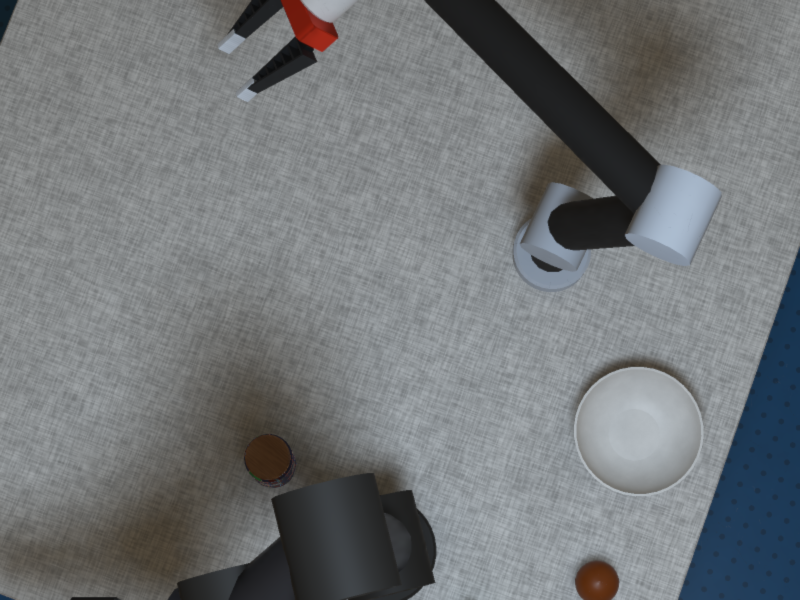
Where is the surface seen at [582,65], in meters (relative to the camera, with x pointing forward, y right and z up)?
(2.914, 0.246, 0.316)

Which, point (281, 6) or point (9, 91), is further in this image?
point (9, 91)

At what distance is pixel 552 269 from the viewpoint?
281.5cm

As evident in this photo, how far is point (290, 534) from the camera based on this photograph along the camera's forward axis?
218.3 centimetres

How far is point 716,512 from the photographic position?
355.9cm

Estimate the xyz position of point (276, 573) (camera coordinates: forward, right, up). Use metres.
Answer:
(2.215, -0.126, -0.280)

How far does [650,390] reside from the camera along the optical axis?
2.831 metres

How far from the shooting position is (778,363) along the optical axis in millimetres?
3597

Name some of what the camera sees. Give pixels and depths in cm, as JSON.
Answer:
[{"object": "ball", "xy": [597, 581], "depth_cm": 275.5}, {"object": "jar", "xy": [270, 460], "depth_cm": 269.6}]

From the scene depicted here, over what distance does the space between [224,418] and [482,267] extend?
0.395m

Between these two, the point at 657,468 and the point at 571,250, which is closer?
the point at 571,250

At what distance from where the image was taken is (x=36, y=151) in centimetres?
289.3

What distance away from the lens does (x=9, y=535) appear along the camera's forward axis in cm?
281.6

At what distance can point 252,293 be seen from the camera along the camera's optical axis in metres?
2.866

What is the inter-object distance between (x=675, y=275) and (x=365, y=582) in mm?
877

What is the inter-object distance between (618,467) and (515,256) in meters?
0.307

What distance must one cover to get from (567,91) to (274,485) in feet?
2.253
